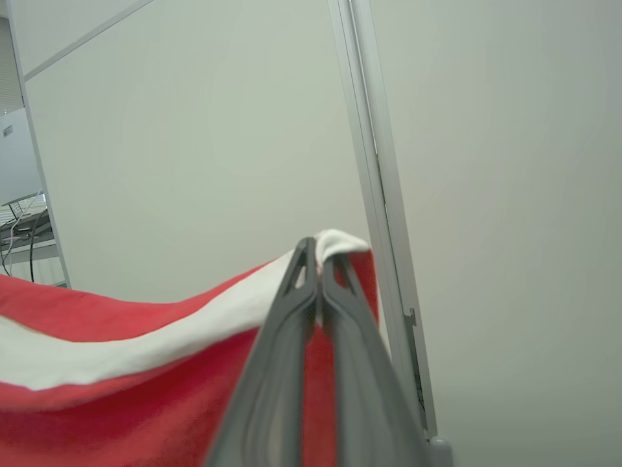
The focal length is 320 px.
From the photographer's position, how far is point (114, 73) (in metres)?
0.833

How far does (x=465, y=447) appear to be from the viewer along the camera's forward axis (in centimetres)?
58.6

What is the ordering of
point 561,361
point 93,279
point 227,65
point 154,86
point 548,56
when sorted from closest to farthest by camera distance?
point 548,56
point 561,361
point 227,65
point 154,86
point 93,279

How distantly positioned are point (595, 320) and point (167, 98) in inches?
38.14

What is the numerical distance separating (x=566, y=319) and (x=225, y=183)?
2.301 feet

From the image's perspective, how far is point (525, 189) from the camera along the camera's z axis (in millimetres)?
485

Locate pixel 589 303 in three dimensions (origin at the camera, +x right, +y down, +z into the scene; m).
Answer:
(0.438, 0.110, 0.469)

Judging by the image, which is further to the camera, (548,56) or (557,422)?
(557,422)

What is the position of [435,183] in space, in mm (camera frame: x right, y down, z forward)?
(217, -89, 544)

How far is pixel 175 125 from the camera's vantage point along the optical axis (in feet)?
2.523

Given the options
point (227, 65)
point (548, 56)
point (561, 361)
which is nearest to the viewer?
point (548, 56)

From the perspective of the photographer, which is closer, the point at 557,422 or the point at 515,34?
the point at 515,34

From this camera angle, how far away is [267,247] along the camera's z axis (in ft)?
2.312

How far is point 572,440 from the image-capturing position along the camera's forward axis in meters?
0.504

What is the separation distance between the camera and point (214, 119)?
2.366 ft

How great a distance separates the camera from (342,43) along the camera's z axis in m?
0.580

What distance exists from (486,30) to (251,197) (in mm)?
525

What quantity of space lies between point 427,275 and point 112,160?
2.811ft

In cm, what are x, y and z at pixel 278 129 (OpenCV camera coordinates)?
(-6.8, -21.7, 65.9)

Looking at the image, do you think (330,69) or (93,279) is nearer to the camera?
(330,69)

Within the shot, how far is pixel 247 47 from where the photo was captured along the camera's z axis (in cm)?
66.3

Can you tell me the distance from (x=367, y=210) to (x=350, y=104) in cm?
20.1

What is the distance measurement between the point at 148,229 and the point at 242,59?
0.489 metres
